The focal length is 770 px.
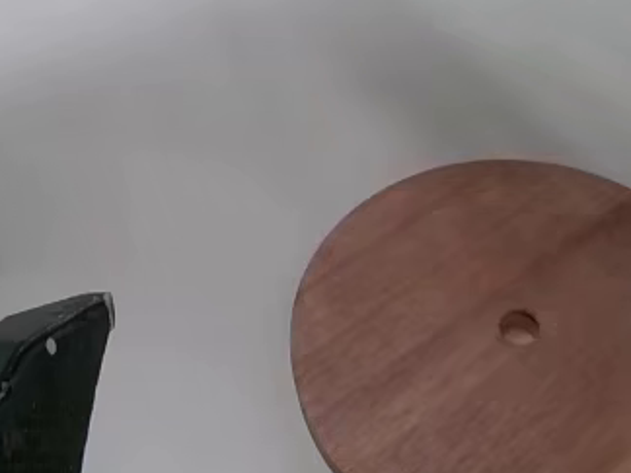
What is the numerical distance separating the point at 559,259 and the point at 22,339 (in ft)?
0.667

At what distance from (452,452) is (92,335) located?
146mm

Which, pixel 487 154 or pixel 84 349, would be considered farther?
pixel 487 154

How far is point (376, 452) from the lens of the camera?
0.216 metres

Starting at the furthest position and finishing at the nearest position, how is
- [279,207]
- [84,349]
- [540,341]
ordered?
[279,207] > [540,341] > [84,349]

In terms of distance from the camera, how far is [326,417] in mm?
224

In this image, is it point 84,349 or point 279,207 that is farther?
point 279,207

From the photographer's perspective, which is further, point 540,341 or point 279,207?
point 279,207

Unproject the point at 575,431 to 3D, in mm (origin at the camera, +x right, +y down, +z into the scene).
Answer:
(72, 54, 214)

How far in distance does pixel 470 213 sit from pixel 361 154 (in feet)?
0.185

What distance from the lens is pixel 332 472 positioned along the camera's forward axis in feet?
0.733

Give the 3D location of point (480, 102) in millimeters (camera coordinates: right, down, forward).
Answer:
(66, -54, 313)

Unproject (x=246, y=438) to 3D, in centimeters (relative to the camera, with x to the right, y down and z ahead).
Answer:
(-2.1, 6.2, 23.3)

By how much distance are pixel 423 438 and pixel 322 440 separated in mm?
29

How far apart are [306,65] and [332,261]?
0.375 ft

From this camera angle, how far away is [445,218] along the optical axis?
0.263 meters

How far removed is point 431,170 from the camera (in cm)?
27.6

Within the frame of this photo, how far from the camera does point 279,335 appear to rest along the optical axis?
25.4 centimetres

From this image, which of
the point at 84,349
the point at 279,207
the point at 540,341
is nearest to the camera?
the point at 84,349

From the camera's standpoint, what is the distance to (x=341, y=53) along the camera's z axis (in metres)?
0.338

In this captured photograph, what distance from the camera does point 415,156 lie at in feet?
0.976

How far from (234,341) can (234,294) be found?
1.9 cm

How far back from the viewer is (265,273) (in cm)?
27.0
